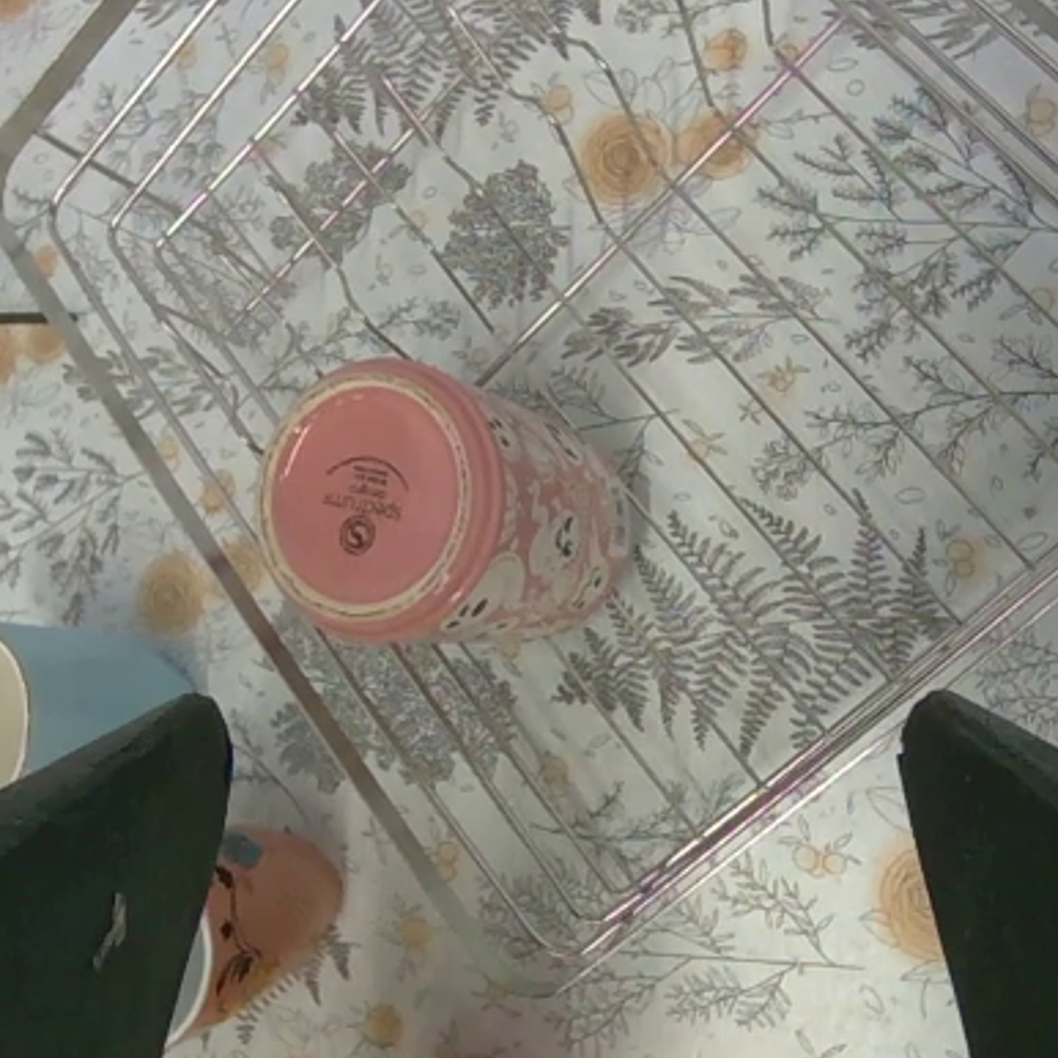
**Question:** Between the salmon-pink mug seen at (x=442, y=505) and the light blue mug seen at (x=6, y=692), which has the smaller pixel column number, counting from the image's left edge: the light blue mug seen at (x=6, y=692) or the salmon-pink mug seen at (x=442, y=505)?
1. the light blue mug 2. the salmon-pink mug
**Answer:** 1

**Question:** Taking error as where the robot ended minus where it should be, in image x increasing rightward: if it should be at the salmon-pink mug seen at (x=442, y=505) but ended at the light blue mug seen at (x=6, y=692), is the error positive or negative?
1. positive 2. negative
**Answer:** 2

